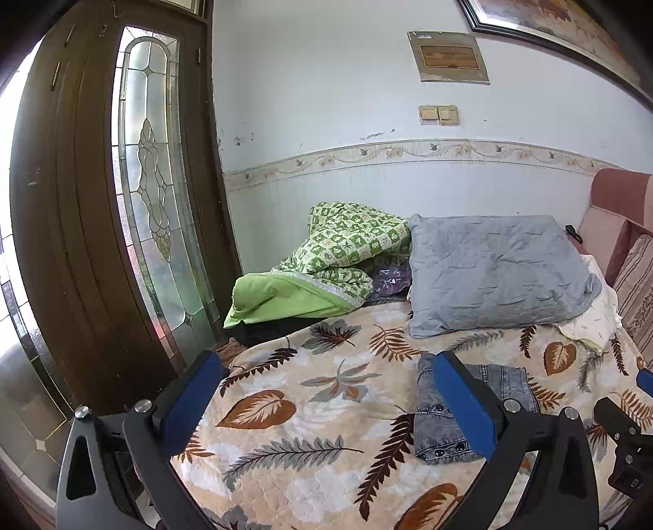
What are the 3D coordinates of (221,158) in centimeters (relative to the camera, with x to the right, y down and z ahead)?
(-56.0, -66.4, 115.5)

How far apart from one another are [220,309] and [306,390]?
779 mm

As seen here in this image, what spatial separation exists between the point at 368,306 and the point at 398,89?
2.990ft

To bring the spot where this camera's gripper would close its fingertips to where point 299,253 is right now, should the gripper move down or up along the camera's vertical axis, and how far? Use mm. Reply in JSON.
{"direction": "up", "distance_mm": 125}

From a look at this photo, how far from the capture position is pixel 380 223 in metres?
0.838

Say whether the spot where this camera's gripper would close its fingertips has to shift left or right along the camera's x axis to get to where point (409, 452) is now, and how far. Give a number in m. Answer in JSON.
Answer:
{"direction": "right", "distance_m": 0.140}

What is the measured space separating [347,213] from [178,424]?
0.923 metres

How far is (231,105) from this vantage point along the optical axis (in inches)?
39.97

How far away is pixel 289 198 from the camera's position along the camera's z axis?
114.2 cm

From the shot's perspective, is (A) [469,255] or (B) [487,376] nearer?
(B) [487,376]

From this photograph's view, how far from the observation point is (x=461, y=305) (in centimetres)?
59.9

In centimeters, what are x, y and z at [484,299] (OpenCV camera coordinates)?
(42.4, 4.9, 57.5)

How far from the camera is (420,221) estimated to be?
2.517 ft

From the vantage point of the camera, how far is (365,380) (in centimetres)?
52.0

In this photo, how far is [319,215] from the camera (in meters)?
1.023

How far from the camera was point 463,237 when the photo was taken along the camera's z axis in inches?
27.04

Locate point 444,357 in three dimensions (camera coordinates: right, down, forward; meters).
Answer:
(0.057, 0.036, 0.107)

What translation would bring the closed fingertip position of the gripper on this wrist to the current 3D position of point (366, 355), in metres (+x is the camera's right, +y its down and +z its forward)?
(0.102, 0.150, 0.470)

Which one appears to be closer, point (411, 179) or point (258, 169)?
point (411, 179)

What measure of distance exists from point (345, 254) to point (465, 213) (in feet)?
1.956

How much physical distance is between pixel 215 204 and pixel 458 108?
1.192m

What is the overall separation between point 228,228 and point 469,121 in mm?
1223

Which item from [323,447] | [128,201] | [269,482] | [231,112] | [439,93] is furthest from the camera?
[231,112]

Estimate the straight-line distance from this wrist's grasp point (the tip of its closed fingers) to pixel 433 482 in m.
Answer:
0.346

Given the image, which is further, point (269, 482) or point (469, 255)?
point (469, 255)

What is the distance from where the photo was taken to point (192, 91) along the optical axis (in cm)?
81.8

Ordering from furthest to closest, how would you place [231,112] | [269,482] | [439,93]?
[231,112] → [439,93] → [269,482]
